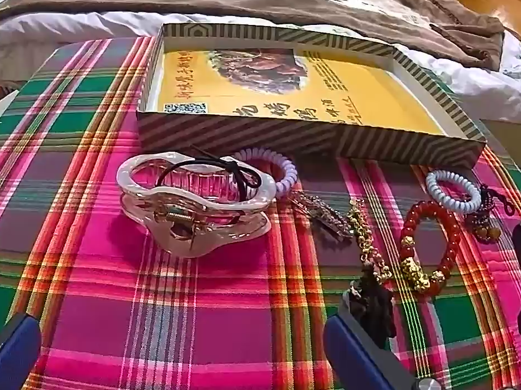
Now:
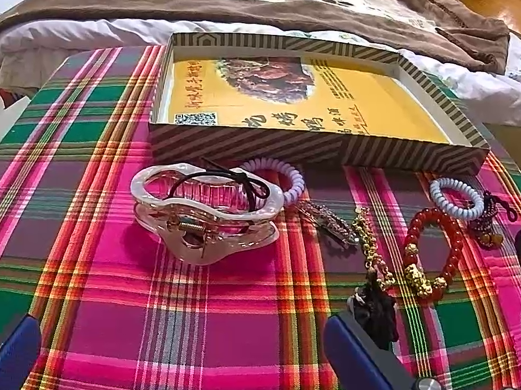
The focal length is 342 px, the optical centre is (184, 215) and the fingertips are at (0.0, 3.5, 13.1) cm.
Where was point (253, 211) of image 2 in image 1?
[244, 201]
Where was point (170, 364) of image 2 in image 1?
[157, 361]
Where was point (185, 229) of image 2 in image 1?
[173, 220]
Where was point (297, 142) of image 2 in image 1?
[290, 132]
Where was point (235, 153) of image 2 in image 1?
[226, 142]
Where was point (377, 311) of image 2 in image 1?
[374, 306]
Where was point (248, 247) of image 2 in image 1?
[239, 239]
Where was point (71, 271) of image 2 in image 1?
[55, 264]
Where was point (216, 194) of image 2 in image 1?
[205, 184]
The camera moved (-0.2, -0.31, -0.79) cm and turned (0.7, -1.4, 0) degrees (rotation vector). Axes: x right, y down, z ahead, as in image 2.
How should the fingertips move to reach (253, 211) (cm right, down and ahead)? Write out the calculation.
Match in image 1: (244, 201)
Lens distortion: small
Without the rotation = (244, 201) rotated by (-0.7, 1.4, 0) degrees = (253, 205)
Disparity in y = 205 - 211 = -6 px, too small to triangulate
Depth ≈ 18.5 cm
Right of the camera = (x - centre x) * depth / focal length = (253 - 184) * 18.5 / 342 = 3.7 cm
Down from the camera = (y - centre y) * depth / focal length = (211 - 215) * 18.5 / 342 = -0.2 cm
Offset = (right, down, depth) - fingertips = (3.7, -0.2, 18.5) - (0.0, 3.5, 13.1) = (3.7, -3.7, 5.4) cm
Would closing now pinch that exact spot? no
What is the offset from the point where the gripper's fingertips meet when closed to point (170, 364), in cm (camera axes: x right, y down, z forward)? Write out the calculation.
Match in image 1: (157, 361)
Lens distortion: small
Without the rotation = (157, 361) rotated by (-0.7, 1.4, 0) degrees = (165, 366)
Disparity in x = 165 - 170 = -5 px, too small to triangulate
Depth ≈ 15.8 cm
Right of the camera ≈ -0.7 cm
Down from the camera ≈ 7.4 cm
Offset = (right, down, depth) - fingertips = (-0.7, 7.4, 15.8) - (0.0, 3.5, 13.1) = (-0.7, 3.9, 2.7) cm
Would closing now pinch that exact spot? no
